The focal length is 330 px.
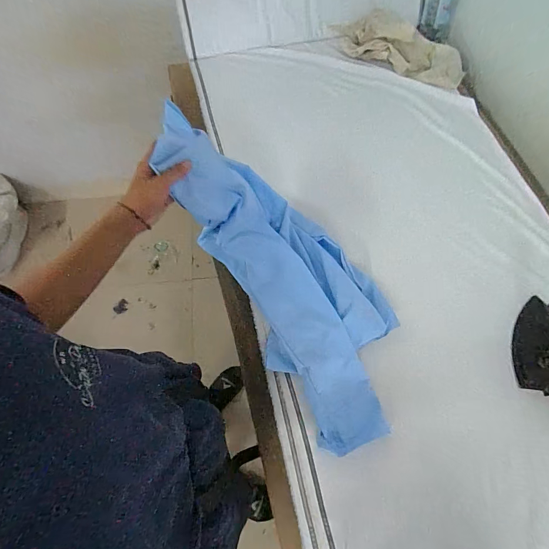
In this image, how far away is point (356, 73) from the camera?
981 millimetres

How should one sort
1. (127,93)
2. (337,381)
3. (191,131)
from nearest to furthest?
(191,131) → (337,381) → (127,93)

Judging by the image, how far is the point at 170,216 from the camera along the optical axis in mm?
1601

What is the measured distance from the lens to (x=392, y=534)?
56.7 centimetres

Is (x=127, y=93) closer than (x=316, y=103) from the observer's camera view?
No

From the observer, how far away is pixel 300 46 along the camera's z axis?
101.9 cm

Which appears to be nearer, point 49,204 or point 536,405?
point 536,405

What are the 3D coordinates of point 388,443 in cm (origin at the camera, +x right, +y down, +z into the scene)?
(22.0, 32.7, 63.7)

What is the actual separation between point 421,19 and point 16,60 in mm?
1519

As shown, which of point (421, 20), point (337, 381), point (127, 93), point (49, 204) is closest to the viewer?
point (337, 381)

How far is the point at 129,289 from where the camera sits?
5.303ft

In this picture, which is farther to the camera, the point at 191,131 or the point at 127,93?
the point at 127,93

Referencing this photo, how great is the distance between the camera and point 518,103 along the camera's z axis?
1073 mm

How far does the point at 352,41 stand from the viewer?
1031 millimetres

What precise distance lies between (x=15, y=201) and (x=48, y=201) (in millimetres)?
244

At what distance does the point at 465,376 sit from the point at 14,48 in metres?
1.89

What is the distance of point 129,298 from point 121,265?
0.18m

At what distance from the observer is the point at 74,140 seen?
1533 mm

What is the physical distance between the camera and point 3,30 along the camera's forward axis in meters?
1.22

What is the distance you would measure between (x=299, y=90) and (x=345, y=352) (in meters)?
0.87

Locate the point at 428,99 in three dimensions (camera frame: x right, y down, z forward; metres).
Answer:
(0.422, -0.482, 0.904)

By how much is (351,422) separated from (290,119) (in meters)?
0.97

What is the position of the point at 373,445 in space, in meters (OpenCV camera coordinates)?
(0.192, 0.332, 0.638)
